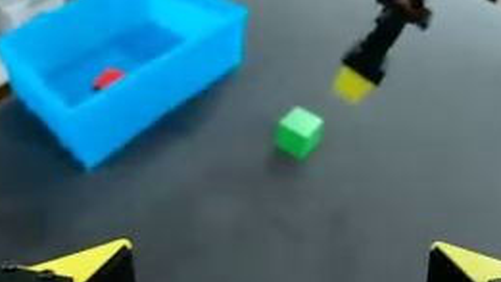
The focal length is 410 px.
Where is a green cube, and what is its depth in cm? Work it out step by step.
Location: (300, 133)
Edge pixels: (286, 152), (311, 111)
Size in the image = sqrt((311 - 286)**2 + (152 - 111)**2) = 48 px
Real size ~ 4.4 cm
Depth = focal length * real size / size in the image = 410 * 4.4 / 48 = 37.6 cm
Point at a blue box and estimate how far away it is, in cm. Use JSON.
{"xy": [112, 119], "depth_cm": 32.7}
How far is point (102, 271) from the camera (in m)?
0.087
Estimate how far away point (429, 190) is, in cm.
35.5
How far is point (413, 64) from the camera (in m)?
0.523
